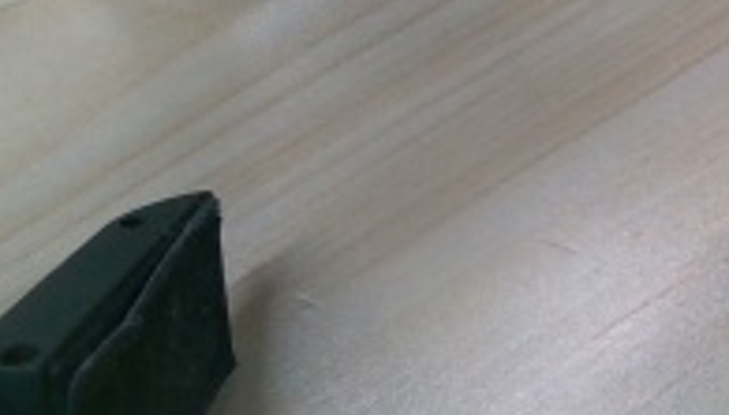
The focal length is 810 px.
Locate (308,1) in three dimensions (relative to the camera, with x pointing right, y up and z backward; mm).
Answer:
(-9, 33, -132)

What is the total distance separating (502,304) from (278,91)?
47mm

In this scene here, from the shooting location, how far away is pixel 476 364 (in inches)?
4.02

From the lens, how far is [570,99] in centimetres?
11.9

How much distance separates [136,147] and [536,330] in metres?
0.063

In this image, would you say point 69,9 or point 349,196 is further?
point 69,9

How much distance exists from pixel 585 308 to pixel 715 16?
0.180ft

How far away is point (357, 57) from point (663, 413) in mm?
68

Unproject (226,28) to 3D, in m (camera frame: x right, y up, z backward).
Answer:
(-0.021, 0.028, -0.131)

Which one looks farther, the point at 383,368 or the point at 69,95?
the point at 69,95

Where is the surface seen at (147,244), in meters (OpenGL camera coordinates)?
(-0.020, -0.004, -0.080)

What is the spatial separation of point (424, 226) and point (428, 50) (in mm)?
30

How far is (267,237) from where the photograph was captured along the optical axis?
11.3 cm

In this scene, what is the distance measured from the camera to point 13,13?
0.447 feet

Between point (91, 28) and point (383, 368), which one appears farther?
point (91, 28)

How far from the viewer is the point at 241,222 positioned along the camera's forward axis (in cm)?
11.5

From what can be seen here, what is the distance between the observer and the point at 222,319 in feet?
0.328

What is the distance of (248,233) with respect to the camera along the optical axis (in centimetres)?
11.4

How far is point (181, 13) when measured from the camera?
13.3cm

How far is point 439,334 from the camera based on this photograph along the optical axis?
10.5 cm

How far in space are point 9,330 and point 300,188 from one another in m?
0.054
